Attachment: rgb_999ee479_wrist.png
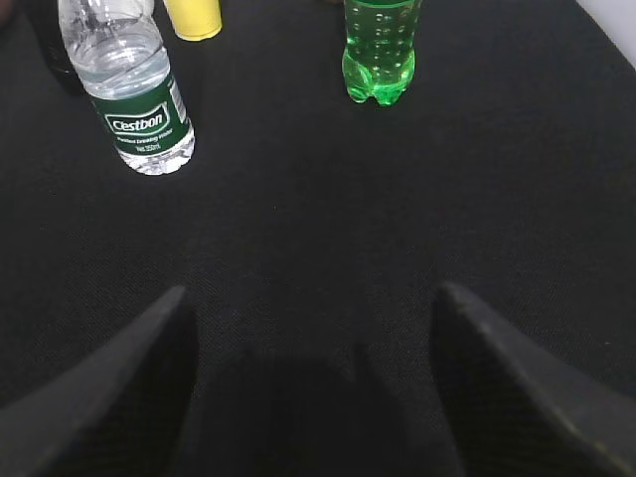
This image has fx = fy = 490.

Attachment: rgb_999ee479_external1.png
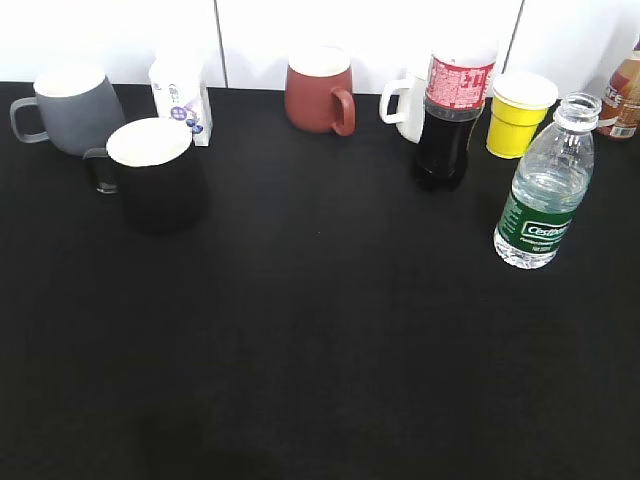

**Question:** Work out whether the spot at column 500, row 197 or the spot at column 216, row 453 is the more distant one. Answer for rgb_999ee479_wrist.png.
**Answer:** The spot at column 500, row 197

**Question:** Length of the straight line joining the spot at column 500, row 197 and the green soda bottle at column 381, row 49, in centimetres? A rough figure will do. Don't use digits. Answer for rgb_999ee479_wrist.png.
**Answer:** Thirteen centimetres

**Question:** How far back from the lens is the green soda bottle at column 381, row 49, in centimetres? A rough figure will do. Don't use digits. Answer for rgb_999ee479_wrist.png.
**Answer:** Thirty-three centimetres

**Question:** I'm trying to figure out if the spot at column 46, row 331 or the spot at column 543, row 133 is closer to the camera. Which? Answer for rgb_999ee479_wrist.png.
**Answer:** The spot at column 46, row 331

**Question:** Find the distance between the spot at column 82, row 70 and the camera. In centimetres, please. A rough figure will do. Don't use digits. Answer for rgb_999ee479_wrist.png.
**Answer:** Twenty-seven centimetres

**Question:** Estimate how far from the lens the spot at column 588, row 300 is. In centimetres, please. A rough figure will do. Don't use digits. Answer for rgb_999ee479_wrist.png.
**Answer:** Twenty-seven centimetres

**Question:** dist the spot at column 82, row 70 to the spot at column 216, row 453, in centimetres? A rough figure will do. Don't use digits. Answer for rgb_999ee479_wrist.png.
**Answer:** Twenty-two centimetres

